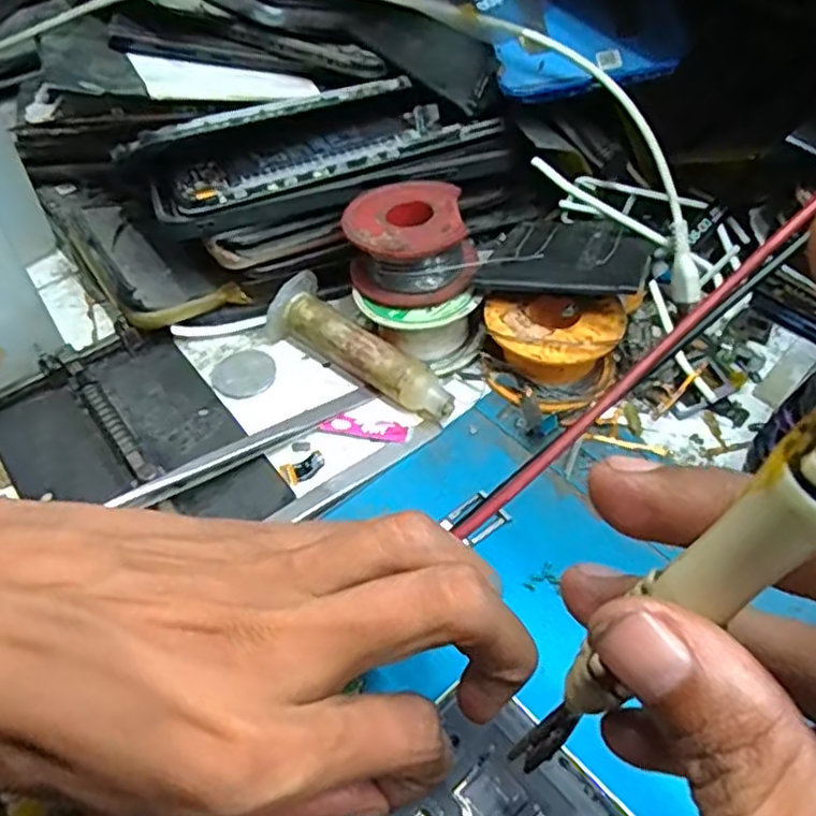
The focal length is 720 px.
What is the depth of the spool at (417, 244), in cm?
28.6
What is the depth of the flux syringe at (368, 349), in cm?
29.1
